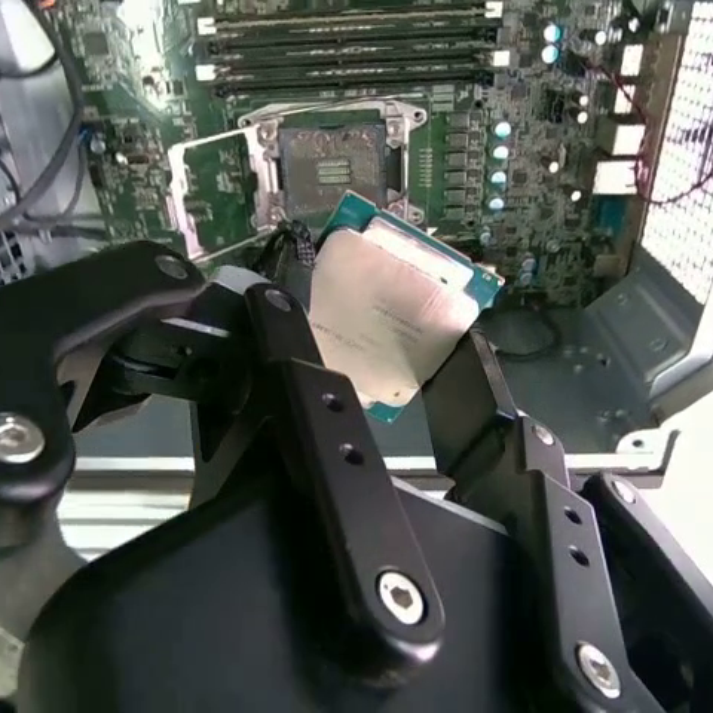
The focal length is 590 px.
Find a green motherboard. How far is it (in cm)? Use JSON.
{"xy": [238, 115], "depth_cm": 32.3}
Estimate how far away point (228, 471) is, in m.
0.097
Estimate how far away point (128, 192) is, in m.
0.350
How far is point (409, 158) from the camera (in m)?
0.330
